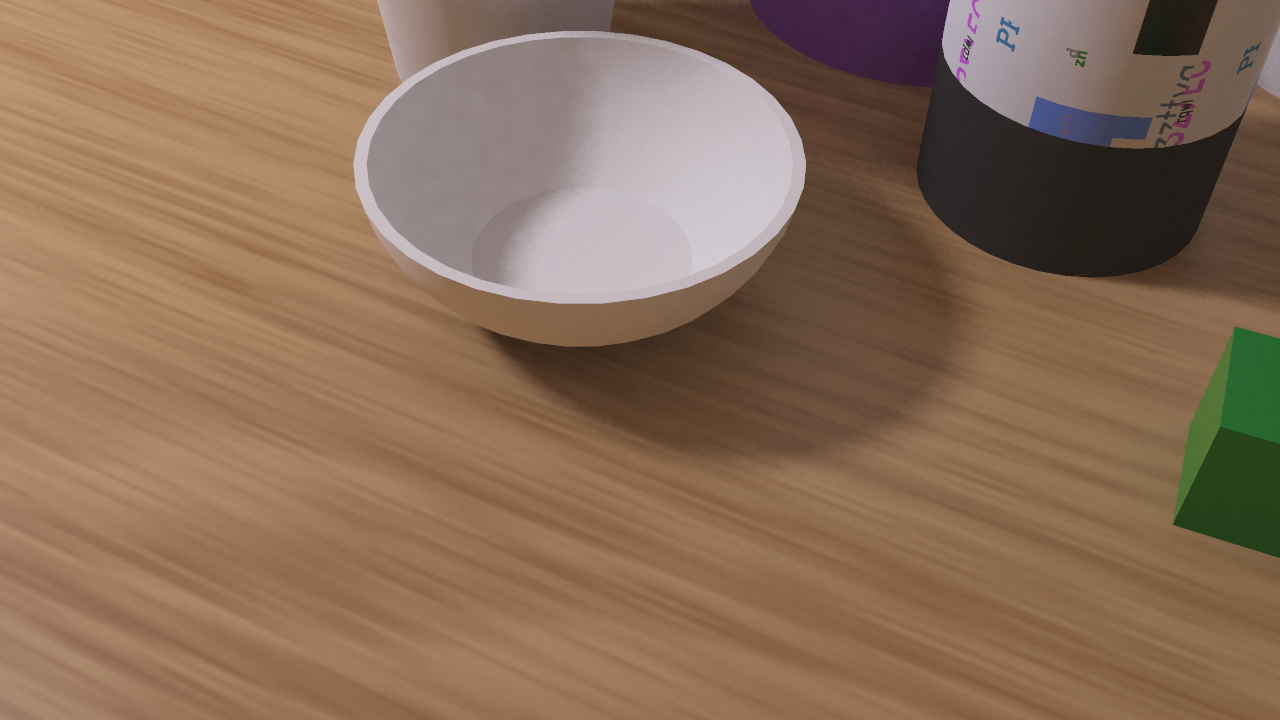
Check whether the distance from the camera to the bowl at (579, 184) exceeds 0.1 m. (Y/N) -> Y
Which one is deeper in the image, the surface at (549, 715) or the surface at (1111, 18)? -> The surface at (1111, 18)
How far is the bowl at (579, 184) from the surface at (79, 268)? -> Roughly 0.127 m
Is the surface at (1062, 78) or the surface at (394, 76) the nearer one? -> The surface at (1062, 78)
What is the depth value of the surface at (443, 178)? -> Roughly 0.343 m
How much distance separates the camera from the surface at (467, 59)? -> Roughly 0.343 m
i need the depth for the surface at (79, 268) -> Roughly 0.337 m
